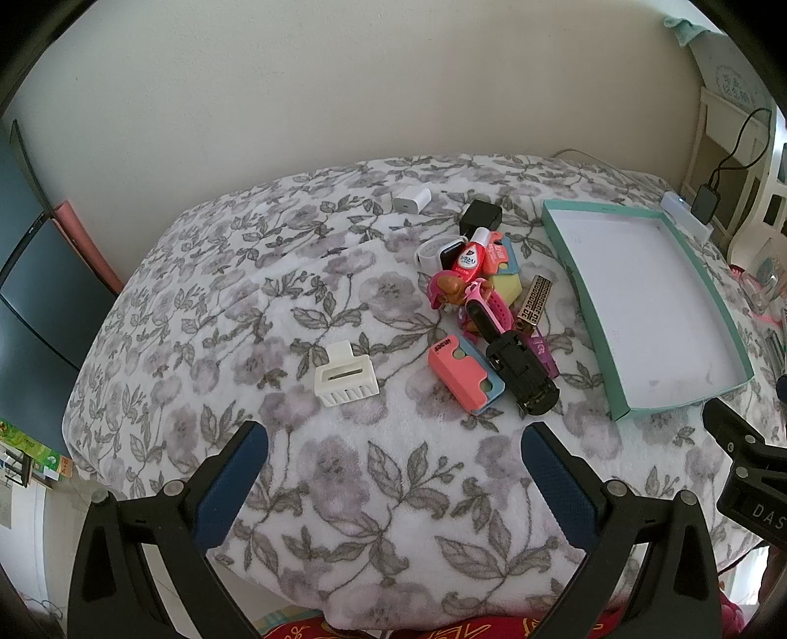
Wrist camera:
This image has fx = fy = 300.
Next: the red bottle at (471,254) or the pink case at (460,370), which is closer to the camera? the pink case
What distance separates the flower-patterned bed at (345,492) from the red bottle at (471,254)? 0.257 meters
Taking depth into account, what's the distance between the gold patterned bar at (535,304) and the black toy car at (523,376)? 0.078 meters
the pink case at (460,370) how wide 0.041 meters
